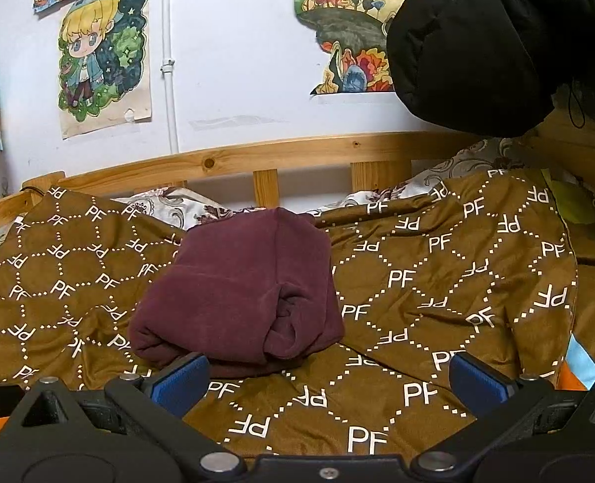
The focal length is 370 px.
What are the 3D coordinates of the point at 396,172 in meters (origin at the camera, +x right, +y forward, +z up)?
(0.186, 0.678, 0.132)

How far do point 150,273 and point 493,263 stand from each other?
468 mm

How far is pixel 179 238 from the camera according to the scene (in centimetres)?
60.2

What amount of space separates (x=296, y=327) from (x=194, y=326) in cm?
9.9

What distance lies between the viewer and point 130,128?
0.728m

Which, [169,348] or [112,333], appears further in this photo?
[112,333]

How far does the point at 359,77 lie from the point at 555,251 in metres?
0.515

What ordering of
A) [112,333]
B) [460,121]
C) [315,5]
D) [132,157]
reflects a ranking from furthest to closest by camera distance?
[132,157] > [315,5] > [460,121] > [112,333]

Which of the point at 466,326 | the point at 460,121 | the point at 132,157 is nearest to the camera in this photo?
the point at 466,326

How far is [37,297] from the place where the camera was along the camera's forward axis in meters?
0.415

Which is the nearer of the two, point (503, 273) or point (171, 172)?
point (503, 273)

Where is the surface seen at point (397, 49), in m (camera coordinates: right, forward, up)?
(0.131, 0.446, 0.266)

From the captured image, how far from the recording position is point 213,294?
1.237ft

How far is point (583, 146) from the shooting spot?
452mm

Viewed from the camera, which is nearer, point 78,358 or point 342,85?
point 78,358

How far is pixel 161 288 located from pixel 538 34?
52.5cm

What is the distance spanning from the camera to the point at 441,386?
27.6cm

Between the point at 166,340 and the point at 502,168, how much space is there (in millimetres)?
507

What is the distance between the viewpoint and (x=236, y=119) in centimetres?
72.2

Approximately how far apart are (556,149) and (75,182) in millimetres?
953

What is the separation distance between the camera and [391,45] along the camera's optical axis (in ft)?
1.510

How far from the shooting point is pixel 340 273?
46.7 centimetres

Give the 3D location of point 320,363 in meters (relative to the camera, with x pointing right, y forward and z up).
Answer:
(0.021, 0.345, -0.118)
